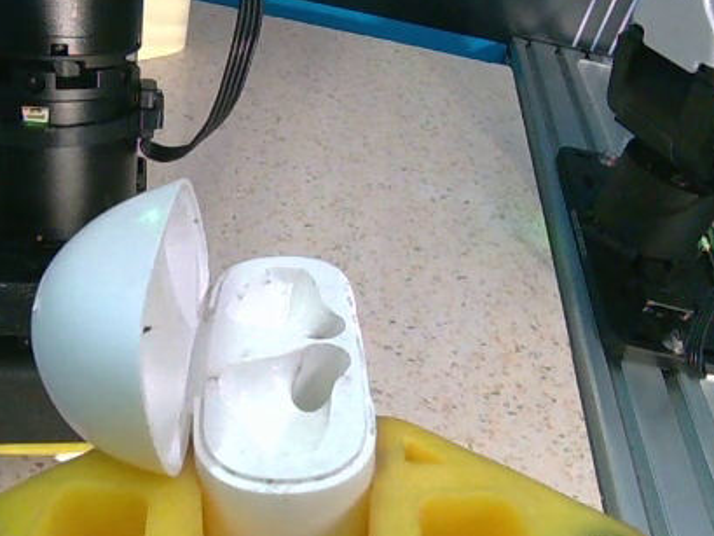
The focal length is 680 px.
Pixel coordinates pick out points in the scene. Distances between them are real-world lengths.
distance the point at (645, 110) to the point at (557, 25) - 339 millimetres
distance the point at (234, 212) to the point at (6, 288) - 227 millimetres
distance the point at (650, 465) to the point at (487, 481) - 295 millimetres
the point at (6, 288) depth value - 176 millimetres
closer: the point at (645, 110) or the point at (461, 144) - the point at (645, 110)
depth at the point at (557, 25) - 672 millimetres
